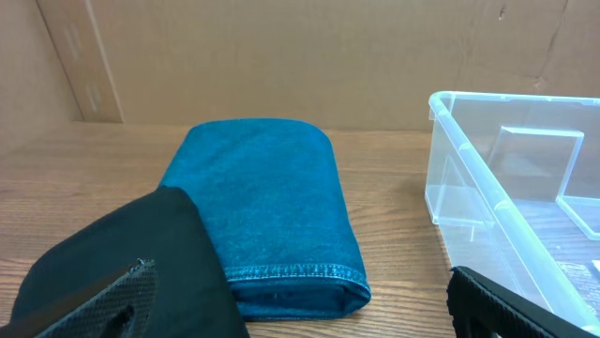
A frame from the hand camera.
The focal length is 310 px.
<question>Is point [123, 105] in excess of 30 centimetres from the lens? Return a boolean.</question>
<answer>true</answer>
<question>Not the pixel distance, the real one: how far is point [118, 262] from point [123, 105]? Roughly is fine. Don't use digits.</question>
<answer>fifty-two centimetres</answer>
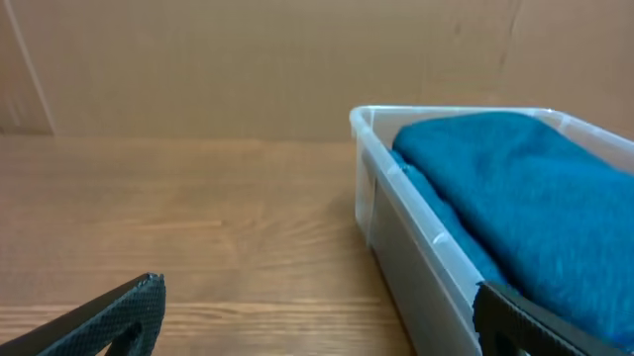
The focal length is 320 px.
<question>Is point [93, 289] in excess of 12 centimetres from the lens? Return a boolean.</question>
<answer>true</answer>
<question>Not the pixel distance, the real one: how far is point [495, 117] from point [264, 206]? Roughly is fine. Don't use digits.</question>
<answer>twenty-nine centimetres</answer>
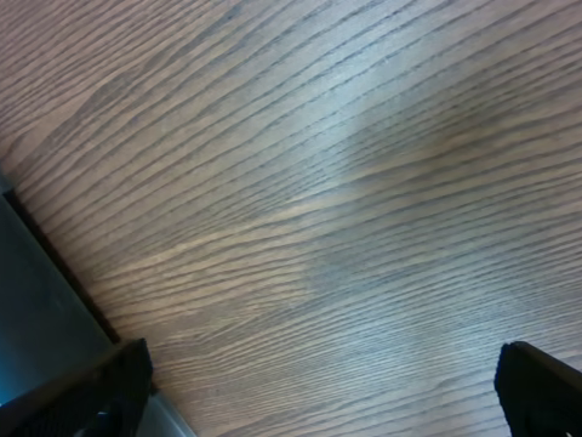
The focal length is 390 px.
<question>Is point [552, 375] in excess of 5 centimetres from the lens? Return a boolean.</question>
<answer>true</answer>
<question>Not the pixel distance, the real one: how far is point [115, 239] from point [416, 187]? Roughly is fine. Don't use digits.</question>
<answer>twenty-three centimetres</answer>
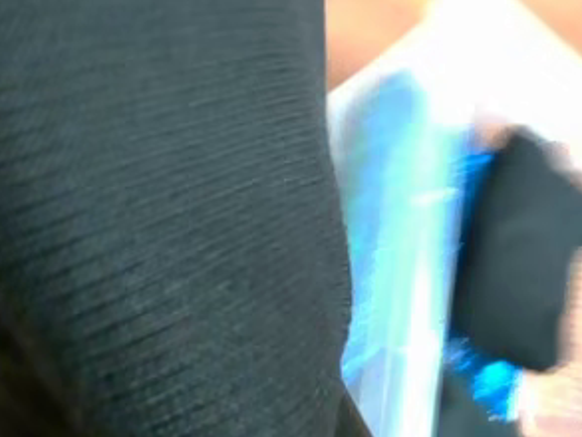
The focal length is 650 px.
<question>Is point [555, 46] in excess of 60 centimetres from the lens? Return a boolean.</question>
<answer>false</answer>
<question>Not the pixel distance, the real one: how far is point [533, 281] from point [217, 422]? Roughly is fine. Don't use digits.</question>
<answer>forty-six centimetres</answer>
